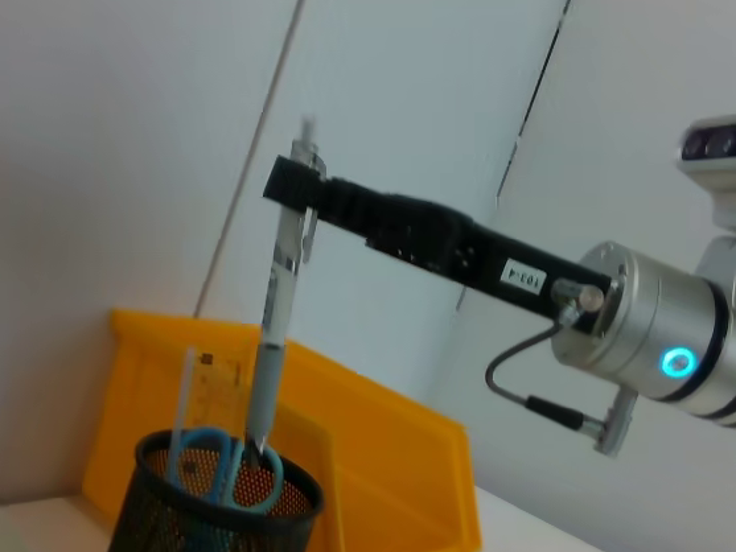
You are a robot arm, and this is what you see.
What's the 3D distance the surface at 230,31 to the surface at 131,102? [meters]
Roughly 0.080 m in a straight line.

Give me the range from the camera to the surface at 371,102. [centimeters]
Depth: 62.0 cm.

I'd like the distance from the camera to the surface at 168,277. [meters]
0.515 m.

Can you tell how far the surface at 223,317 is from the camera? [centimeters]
It's roughly 57.2 cm from the lens.

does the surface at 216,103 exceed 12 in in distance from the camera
yes

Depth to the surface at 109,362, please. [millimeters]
I'd say 496 mm.

